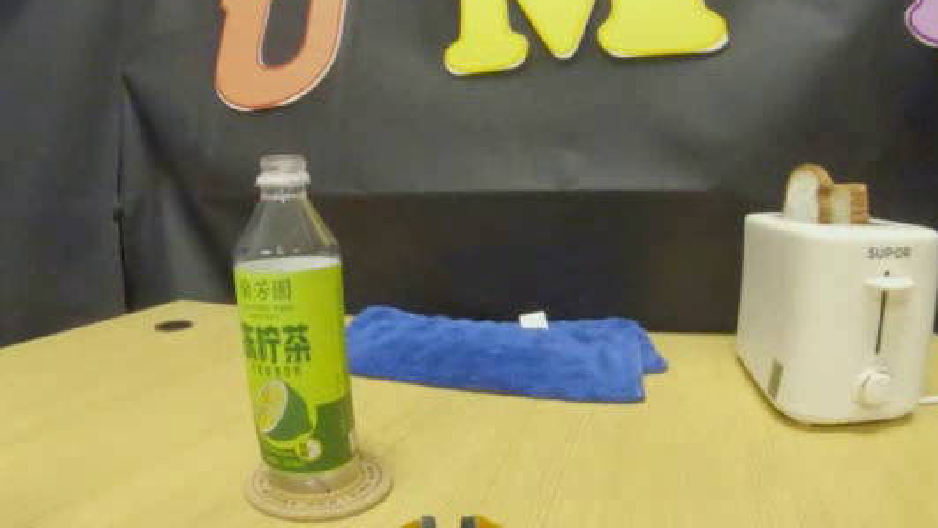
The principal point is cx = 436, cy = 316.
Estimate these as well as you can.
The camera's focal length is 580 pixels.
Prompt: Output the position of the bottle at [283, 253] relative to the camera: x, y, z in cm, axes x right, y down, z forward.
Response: (-8.2, -3.6, 28.9)

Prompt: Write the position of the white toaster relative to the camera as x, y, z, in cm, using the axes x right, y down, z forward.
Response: (27.9, -2.8, 33.9)

